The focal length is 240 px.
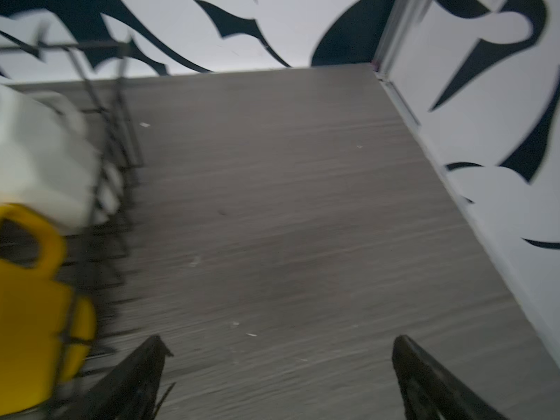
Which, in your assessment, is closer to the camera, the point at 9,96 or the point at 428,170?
the point at 9,96

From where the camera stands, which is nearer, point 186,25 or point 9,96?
point 9,96

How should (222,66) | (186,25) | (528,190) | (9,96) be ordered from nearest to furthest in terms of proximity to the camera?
1. (9,96)
2. (528,190)
3. (186,25)
4. (222,66)

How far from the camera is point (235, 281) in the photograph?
9.42 inches

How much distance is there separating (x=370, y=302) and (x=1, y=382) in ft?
0.876

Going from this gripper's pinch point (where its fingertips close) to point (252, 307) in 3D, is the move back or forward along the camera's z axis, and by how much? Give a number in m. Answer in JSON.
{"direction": "forward", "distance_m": 0.135}

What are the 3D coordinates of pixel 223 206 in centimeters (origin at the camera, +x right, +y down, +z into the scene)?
(-6.8, -0.4, 28.2)

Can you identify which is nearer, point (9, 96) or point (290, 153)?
point (9, 96)

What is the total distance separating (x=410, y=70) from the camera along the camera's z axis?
17.74 inches

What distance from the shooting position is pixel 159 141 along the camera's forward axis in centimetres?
32.4

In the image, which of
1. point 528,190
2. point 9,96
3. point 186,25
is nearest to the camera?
point 9,96

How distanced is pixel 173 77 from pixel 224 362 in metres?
0.402

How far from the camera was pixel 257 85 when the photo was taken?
0.400m

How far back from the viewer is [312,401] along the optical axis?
19.7 centimetres

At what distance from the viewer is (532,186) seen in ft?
0.938

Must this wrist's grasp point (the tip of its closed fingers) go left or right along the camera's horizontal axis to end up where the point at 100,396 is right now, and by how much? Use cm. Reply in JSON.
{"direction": "left", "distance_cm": 4.7}

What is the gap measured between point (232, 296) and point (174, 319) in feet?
0.183

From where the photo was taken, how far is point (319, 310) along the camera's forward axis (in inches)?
9.14

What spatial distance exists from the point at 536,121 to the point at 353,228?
24.1cm

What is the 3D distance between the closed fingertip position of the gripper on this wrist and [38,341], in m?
0.148

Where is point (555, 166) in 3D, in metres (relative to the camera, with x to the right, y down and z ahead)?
(0.307, -0.046, 0.263)

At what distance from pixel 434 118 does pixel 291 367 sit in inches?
17.00

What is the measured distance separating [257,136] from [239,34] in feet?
0.641

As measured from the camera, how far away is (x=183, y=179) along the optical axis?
0.972ft

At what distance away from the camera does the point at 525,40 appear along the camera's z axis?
277 millimetres

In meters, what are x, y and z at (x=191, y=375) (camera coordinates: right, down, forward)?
(-0.075, 0.132, 0.199)

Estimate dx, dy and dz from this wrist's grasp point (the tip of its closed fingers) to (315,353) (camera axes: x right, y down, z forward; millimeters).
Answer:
(34, 72, 120)
